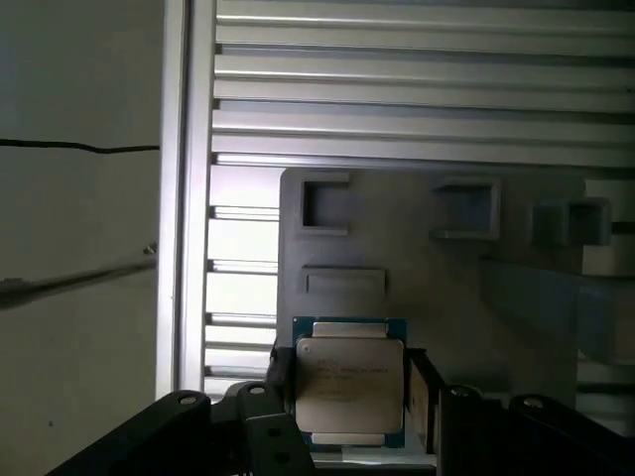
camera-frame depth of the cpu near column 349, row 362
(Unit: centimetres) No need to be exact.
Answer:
15 cm.
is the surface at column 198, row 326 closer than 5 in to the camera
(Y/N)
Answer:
N.
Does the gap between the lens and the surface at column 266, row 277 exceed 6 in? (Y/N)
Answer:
Y.
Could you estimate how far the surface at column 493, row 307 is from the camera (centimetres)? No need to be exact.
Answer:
28 cm.
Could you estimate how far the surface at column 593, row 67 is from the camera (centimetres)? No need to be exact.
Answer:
28 cm.
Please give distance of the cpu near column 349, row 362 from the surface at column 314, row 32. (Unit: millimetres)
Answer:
238 mm.
